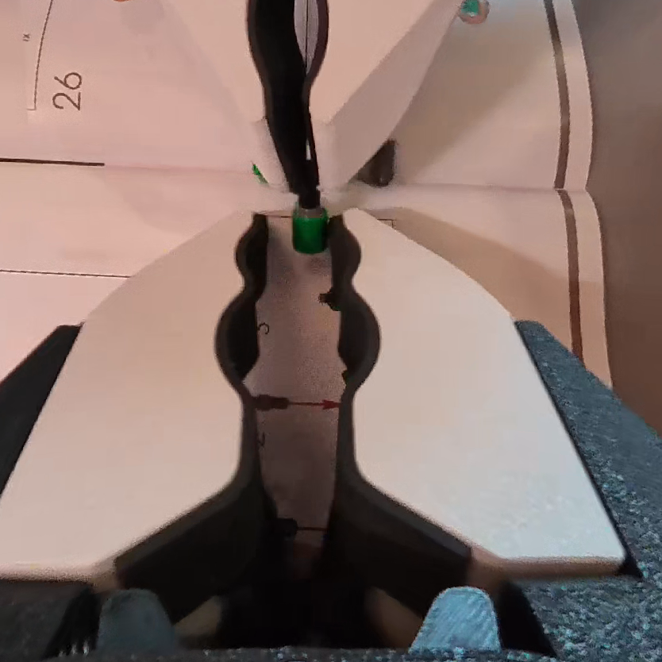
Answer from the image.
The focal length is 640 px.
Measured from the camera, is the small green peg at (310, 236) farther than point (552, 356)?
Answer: yes
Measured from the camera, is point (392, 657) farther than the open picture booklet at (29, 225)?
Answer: no
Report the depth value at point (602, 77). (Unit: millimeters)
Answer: 161mm
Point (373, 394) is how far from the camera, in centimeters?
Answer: 8.5cm
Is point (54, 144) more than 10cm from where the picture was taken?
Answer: yes
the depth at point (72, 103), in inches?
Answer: 5.8in
